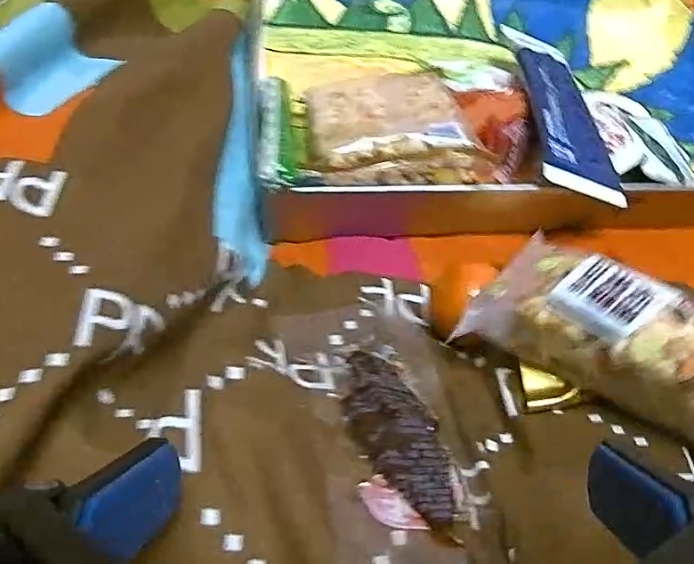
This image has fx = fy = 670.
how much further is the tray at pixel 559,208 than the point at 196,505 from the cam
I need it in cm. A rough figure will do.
15 cm
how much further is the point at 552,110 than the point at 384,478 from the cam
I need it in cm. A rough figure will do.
14 cm
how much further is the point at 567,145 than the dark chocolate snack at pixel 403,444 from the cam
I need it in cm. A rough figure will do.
11 cm
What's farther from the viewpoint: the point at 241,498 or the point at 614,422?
The point at 614,422
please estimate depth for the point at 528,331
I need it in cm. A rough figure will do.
21 cm
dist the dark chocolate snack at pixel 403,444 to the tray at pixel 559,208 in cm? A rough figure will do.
17 cm
